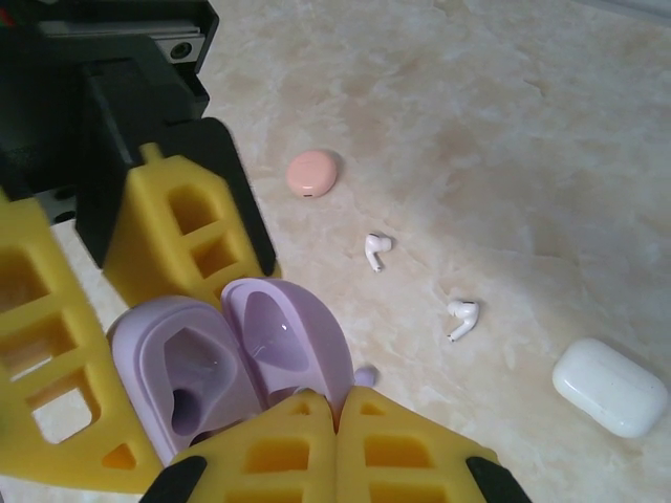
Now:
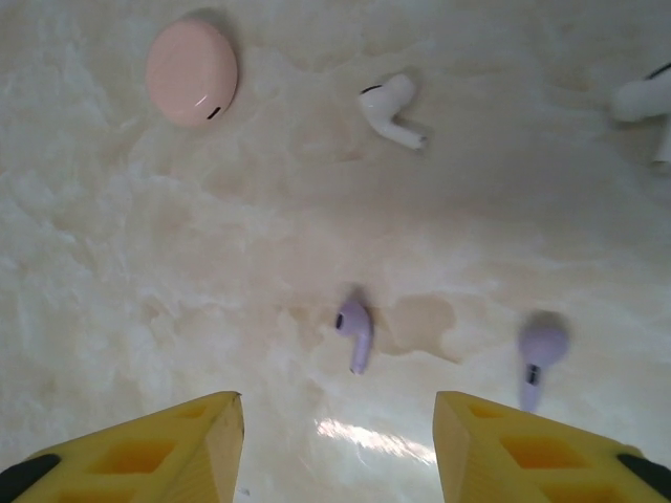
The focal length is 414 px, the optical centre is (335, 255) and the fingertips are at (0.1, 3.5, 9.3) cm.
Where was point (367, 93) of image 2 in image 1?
[371, 236]
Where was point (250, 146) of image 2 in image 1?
[311, 219]
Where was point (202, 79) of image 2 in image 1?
[315, 179]
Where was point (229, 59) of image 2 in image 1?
[331, 180]
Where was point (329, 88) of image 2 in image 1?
[361, 222]
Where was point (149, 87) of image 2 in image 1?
[290, 165]
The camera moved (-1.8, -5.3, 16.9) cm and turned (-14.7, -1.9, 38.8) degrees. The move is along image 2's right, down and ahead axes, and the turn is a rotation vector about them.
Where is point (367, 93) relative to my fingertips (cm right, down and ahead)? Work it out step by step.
Same point in image 1: (371, 236)
Lens distortion: small
With the camera's turn undone = (371, 236) rotated by (14.7, 1.9, -38.8) degrees = (329, 109)
Parallax in x = 329 - 367 = -38 px
Pixels from centre = 329 - 335 = -6 px
Depth = (focal length * move right - pixels from centre * move ahead) / parallax = (414 * (-1.8) - (-6) * 16.9) / (-38) = (-745.2 - (-101.4)) / (-38) = -643.8 / (-38) = 16.9 cm
Right of the camera = (x - centre x) * depth / focal length = (367 - 335) * 16.9 / 414 = 1.3 cm
Down from the camera = (y - centre y) * depth / focal length = (93 - 255) * 16.9 / 414 = -6.6 cm
From the fingertips = (right, down, depth) - fingertips = (1.3, -6.6, 16.9) - (0.1, 3.5, 9.3) = (1.2, -10.1, 7.6) cm
If I closed now, would that point be between the fingertips? no
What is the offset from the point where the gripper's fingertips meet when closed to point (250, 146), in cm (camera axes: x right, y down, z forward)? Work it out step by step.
Same point in image 1: (311, 219)
Lens distortion: small
With the camera's turn undone = (311, 219) rotated by (14.7, 1.9, -38.8) degrees = (269, 136)
Parallax in x = 269 - 250 = 19 px
Pixels from centre = 269 - 335 = -66 px
Depth = (focal length * move right - pixels from centre * move ahead) / parallax = (414 * (-1.8) - (-66) * 16.9) / 19 = (-745.2 - (-1115.4)) / 19 = 370.2 / 19 = 19.5 cm
Right of the camera = (x - centre x) * depth / focal length = (250 - 335) * 19.5 / 414 = -4.0 cm
Down from the camera = (y - centre y) * depth / focal length = (146 - 255) * 19.5 / 414 = -5.1 cm
From the fingertips = (right, down, depth) - fingertips = (-4.0, -5.1, 19.5) - (0.1, 3.5, 9.3) = (-4.1, -8.6, 10.2) cm
If I closed now, would that point be between the fingertips? no
